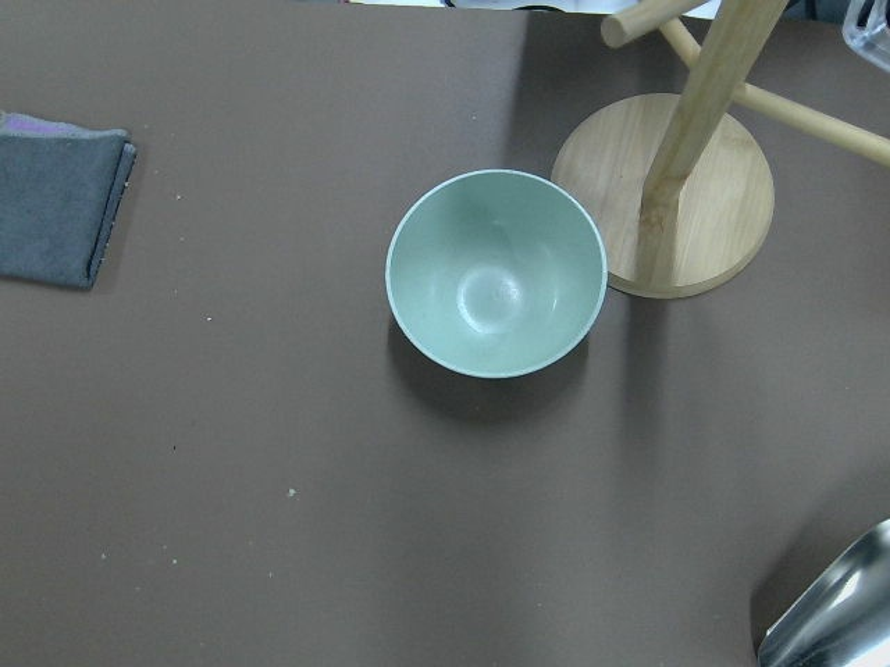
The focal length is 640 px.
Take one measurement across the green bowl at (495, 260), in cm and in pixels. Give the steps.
Physical size ~ 13.4 cm
Edges: (385, 273), (605, 273)
Size in the image = 605 - 385 = 220 px
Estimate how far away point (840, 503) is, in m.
0.394
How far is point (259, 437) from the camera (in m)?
0.439
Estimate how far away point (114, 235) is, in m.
0.487
